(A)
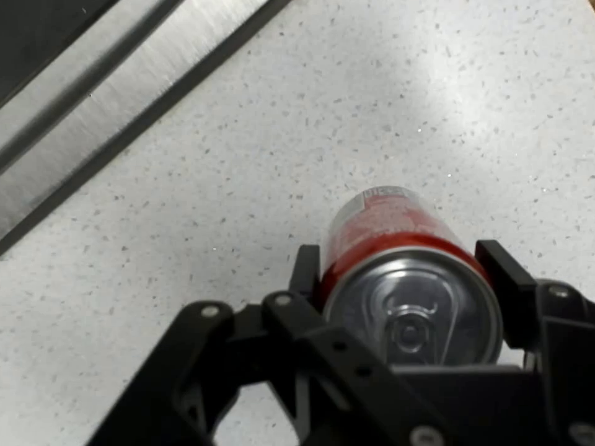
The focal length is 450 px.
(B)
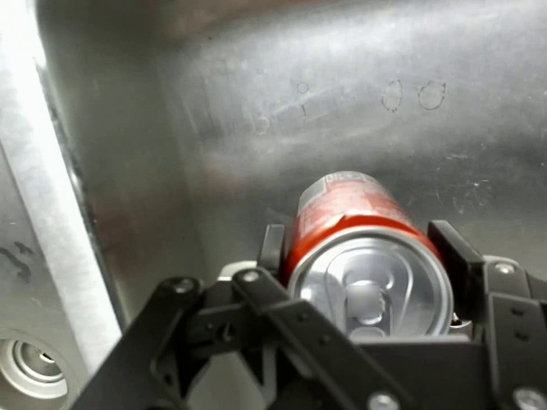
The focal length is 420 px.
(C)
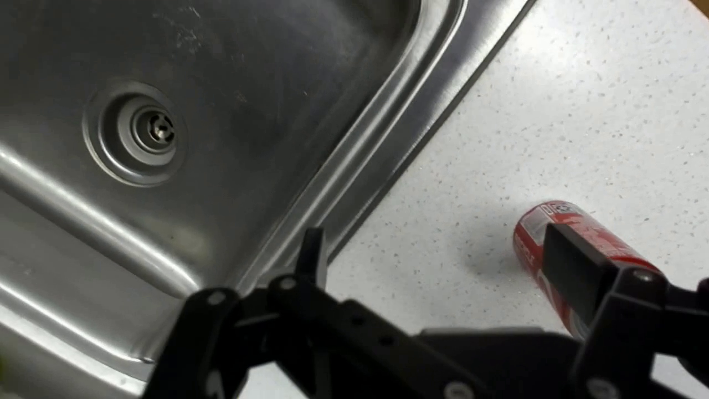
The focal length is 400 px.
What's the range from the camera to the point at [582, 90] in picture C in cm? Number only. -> 27.6
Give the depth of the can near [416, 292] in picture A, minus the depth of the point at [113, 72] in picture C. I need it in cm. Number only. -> -28.6
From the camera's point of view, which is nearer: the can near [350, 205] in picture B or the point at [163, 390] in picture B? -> point at [163, 390] in picture B
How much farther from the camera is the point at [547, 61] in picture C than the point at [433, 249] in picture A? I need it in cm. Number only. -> 13.5
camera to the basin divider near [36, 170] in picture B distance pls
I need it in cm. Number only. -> 15.6
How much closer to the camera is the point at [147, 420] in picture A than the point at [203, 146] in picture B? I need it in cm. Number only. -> 18.7
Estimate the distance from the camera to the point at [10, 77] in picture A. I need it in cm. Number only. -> 22.1
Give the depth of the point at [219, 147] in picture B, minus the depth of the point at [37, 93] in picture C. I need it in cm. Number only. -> -16.5
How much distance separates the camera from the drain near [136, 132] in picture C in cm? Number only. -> 46.5
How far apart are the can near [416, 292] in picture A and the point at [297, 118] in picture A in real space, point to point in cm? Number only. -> 11.6
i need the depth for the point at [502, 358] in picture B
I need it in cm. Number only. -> 7.9
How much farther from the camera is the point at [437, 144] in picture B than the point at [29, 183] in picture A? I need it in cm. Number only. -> 3.4
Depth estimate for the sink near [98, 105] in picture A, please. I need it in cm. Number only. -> 21.5
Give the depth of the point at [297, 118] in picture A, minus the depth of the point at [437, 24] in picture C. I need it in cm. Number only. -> -4.7
